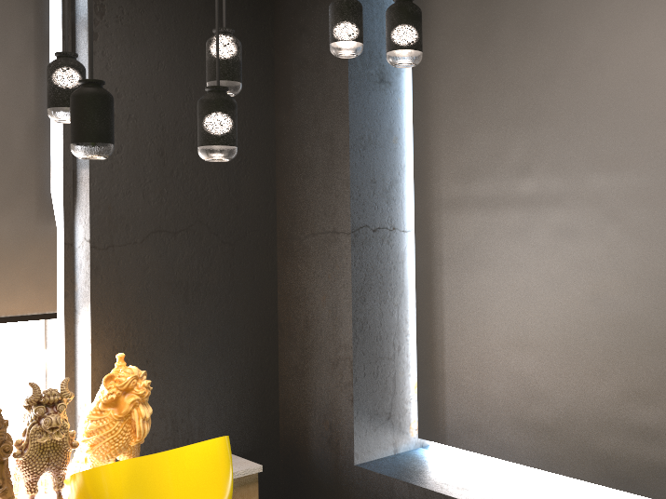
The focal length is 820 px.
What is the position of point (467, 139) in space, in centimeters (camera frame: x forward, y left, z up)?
(422, -70, 57)

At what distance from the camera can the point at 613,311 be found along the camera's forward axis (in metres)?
3.57

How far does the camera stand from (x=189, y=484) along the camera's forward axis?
3.34 m

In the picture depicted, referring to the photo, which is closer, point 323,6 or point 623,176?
point 623,176

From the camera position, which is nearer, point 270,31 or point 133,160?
point 133,160

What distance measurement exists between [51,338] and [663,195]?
124 inches

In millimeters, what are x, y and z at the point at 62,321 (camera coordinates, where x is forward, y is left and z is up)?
(4339, 1375, -365)

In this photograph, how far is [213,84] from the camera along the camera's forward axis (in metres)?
24.7

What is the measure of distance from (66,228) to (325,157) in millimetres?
1382

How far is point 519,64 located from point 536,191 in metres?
0.63

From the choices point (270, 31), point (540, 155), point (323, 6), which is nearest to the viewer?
point (540, 155)

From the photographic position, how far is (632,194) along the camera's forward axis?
347cm

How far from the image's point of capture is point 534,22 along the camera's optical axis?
3848 mm

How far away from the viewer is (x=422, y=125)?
4473mm

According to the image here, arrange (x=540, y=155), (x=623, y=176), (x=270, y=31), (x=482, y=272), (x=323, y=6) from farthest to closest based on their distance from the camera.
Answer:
(x=270, y=31)
(x=323, y=6)
(x=482, y=272)
(x=540, y=155)
(x=623, y=176)

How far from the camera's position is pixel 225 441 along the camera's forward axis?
136 inches

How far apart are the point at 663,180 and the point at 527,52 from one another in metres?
0.96

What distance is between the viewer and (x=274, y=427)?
15.9ft

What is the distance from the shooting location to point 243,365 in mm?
4726

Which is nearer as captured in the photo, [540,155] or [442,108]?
[540,155]

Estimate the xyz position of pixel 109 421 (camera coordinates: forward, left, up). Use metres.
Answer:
(3.76, 0.98, -0.76)

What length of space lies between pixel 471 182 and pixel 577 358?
3.45 ft

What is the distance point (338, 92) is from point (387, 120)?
0.32 meters
